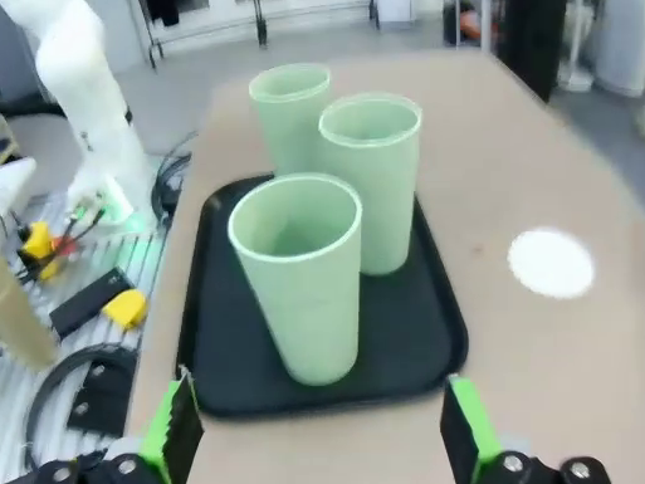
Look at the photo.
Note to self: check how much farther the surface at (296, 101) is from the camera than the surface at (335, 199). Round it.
roughly 0.11 m
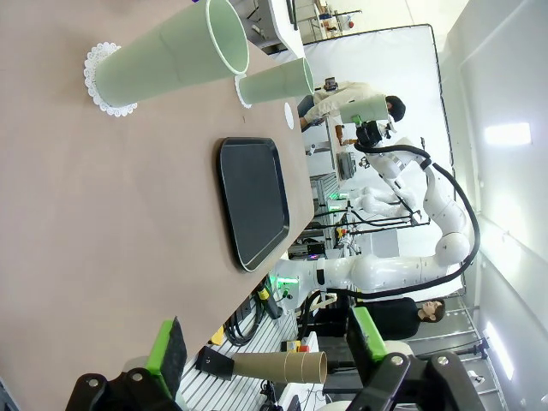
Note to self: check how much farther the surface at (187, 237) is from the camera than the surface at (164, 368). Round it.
roughly 0.34 m
